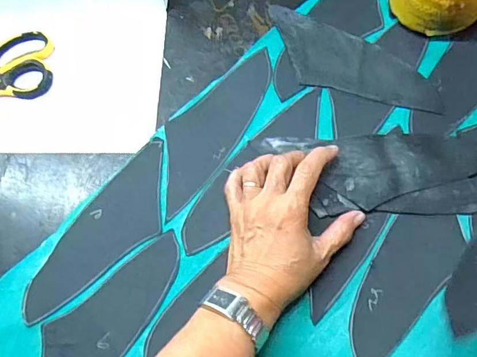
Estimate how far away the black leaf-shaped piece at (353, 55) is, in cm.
46.7
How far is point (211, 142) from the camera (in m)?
0.457
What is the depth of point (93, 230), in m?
0.435
